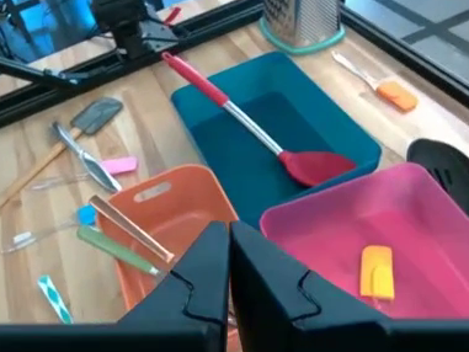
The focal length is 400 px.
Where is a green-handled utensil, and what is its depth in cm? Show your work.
Pixel: (90, 235)
Opposite edges: (78, 228), (158, 273)
Apparent size = sqrt((158 - 78)^2 + (273 - 228)^2) = 92 px
Real size ≈ 10.4 cm
Depth = focal length * real size / apparent size = 400 * 10.4 / 92 = 45.2 cm
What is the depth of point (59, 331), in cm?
3.4
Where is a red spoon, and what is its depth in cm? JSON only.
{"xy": [314, 168], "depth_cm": 51.0}
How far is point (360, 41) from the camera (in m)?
0.689
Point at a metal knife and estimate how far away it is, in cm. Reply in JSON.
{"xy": [97, 174], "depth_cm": 60.4}
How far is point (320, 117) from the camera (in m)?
0.557
